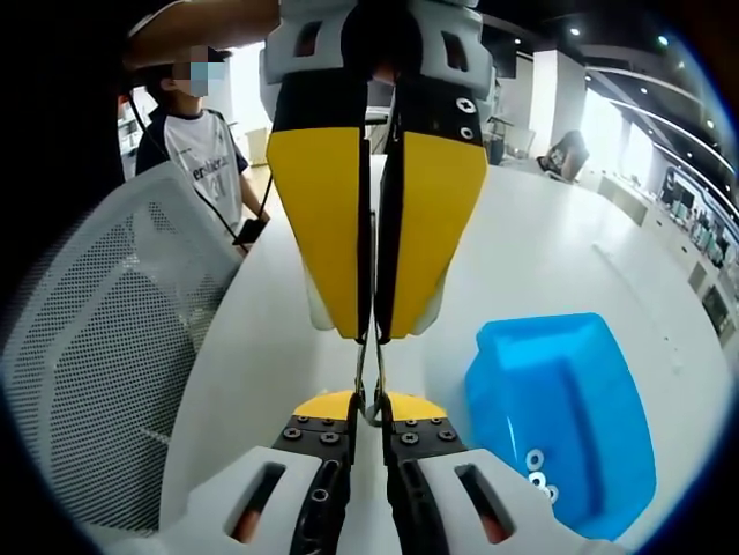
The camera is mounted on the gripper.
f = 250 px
Prompt: Estimate the camera's range to the point at (x=573, y=332).
A) 0.065 m
B) 0.031 m
C) 0.015 m
D) 0.136 m
Response: D

Prompt: So how far is the person located at (x=203, y=128) from the point at (x=176, y=267)?
A) 0.606 m
B) 0.398 m
C) 0.923 m
Response: A

Prompt: Which is nearer to us in this shot, the person located at (x=203, y=128) or the point at (x=445, y=312)?
A) the person located at (x=203, y=128)
B) the point at (x=445, y=312)
Response: B

Prompt: What's the camera depth reading for the point at (x=254, y=405)?
A) 0.140 m
B) 0.080 m
C) 0.046 m
D) 0.242 m
Response: A

Prompt: From the camera's point of view, is the point at (x=173, y=207) more than 0.4 m away?
A) Yes
B) No
Response: B

Prompt: For this image, determine the depth of the point at (x=432, y=355).
A) 0.091 m
B) 0.025 m
C) 0.047 m
D) 0.174 m
Response: D

